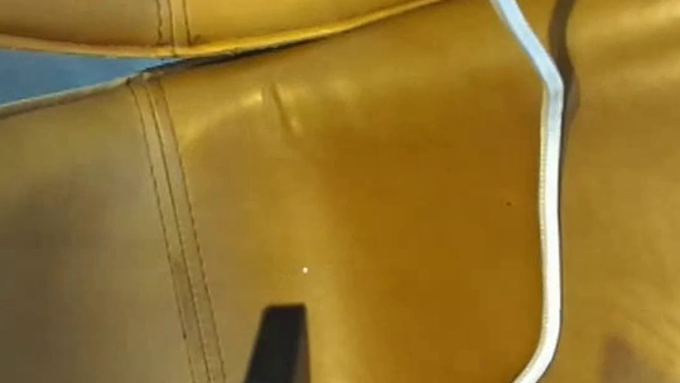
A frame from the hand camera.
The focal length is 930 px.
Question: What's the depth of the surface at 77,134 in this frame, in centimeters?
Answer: Approximately 36 cm.

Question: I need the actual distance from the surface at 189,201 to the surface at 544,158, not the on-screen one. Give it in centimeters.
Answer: About 15 cm.

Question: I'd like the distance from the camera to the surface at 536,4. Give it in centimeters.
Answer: Its depth is about 35 cm.

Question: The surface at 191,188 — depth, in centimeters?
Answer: Somewhere near 39 cm.

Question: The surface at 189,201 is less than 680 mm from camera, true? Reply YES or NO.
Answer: YES

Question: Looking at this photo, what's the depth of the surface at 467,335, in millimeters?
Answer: Somewhere near 378 mm.

